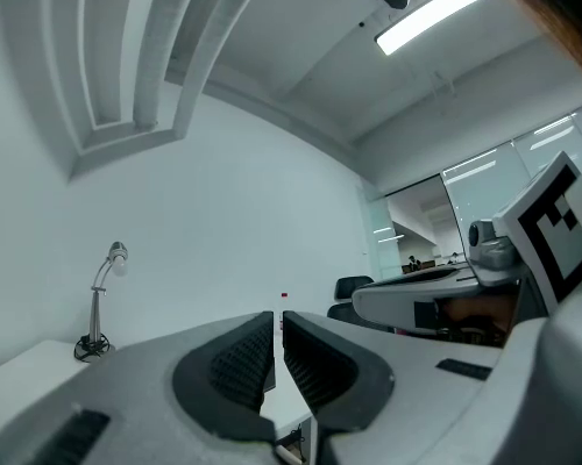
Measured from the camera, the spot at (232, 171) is 3 feet away.
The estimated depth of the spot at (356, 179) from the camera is 7 feet.
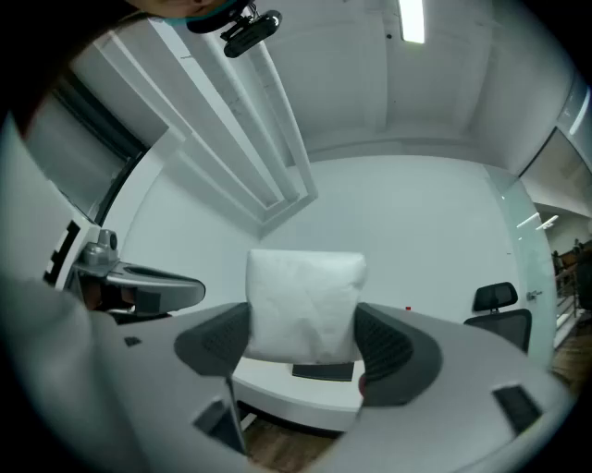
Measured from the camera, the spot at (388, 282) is 3 feet away.
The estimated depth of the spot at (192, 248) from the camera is 2 feet.
